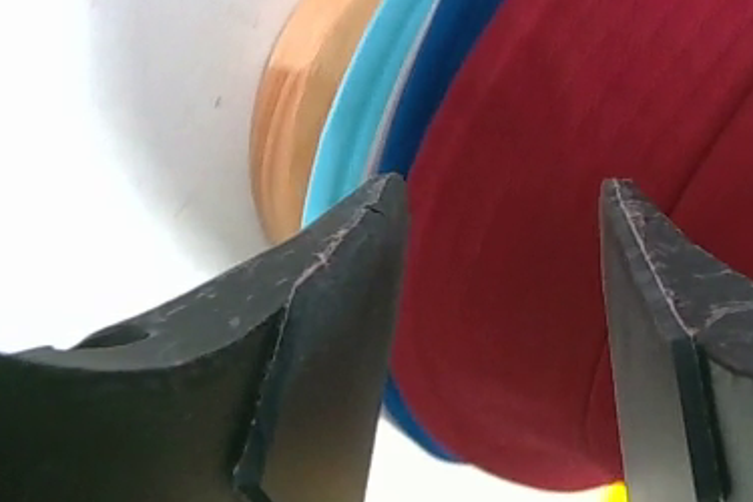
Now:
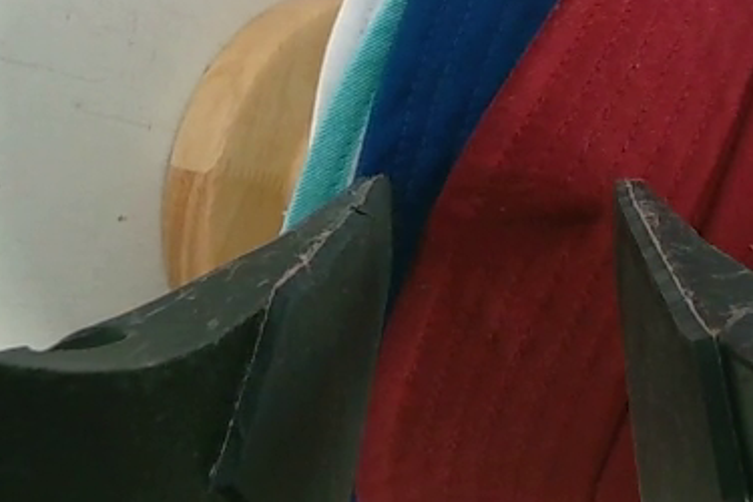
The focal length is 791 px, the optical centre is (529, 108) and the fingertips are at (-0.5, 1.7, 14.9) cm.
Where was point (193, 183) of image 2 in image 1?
[286, 81]
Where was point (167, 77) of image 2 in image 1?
out of view
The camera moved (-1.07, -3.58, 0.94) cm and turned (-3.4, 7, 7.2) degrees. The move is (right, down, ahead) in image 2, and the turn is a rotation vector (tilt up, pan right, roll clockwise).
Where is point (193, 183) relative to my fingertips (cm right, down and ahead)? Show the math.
Same point in image 1: (286, 81)
Lens distortion: small
Corrected for the turn = (286, 81) rotated by (3.4, -7, -7.2) degrees = (170, 70)
Shift in y = 70 − 183 = -113 px
Pixels from centre = 70 − 108 = -38 px
Depth = (focal length × move down − pixels from centre × move ahead) ÷ shift = (791 × (-3.58) − (-38) × 0.94) ÷ (-113) = (-2831.78 − (-35.72)) ÷ (-113) = -2796.06 ÷ (-113) = 24.7 cm
Right of the camera = (x − centre x) × depth ÷ focal length = (193 − 529) × 24.7 ÷ 791 = -10.5 cm
Down from the camera = (y − centre y) × depth ÷ focal length = (183 − 108) × 24.7 ÷ 791 = 2.3 cm
From the fingertips = (right, down, depth) − fingertips = (-10.5, 2.3, 24.7) − (-0.5, 1.7, 14.9) = (-10.0, 0.6, 9.8) cm
Between the fingers? no
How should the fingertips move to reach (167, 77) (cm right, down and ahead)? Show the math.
Same point in image 1: out of view, so can't triangulate
Depth by eye ≈ 24.7 cm
Right of the camera = (x − centre x) × depth ÷ focal length = (167 − 529) × 24.7 ÷ 791 = -11.3 cm
Down from the camera = (y − centre y) × depth ÷ focal length = (77 − 108) × 24.7 ÷ 791 = -1.0 cm
From the fingertips = (right, down, depth) − fingertips = (-11.3, -1.0, 24.7) − (-0.5, 1.7, 14.9) = (-10.8, -2.7, 9.8) cm
Between the fingers? no
